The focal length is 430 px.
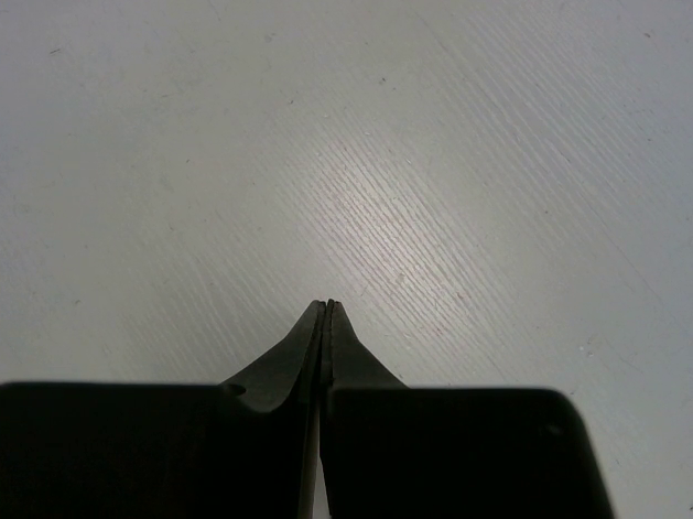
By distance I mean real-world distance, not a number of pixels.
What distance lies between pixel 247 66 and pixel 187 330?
150mm

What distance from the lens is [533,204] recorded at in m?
0.237

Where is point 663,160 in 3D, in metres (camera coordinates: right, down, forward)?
(0.179, -0.056, 0.242)

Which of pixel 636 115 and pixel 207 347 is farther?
pixel 636 115

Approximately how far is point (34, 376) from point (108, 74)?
169 mm

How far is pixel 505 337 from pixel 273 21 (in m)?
0.220

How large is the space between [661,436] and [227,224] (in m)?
0.254

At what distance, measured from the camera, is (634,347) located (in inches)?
8.95

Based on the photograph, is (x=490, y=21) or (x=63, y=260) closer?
(x=63, y=260)

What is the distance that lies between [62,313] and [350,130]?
18.3cm

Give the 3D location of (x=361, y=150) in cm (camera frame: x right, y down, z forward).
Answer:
(0.8, -6.0, 23.9)

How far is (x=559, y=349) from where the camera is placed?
0.743 feet

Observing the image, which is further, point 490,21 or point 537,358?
point 490,21

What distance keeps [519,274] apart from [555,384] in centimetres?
6.0

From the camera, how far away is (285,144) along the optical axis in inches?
9.40

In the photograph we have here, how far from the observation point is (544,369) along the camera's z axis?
0.225 meters

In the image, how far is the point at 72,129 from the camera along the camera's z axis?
0.238 meters

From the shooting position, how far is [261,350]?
0.224 meters

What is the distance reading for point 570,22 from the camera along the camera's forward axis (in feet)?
0.826

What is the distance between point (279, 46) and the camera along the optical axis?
0.809 ft

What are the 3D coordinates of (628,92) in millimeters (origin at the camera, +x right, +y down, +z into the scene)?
(162, -96, 247)
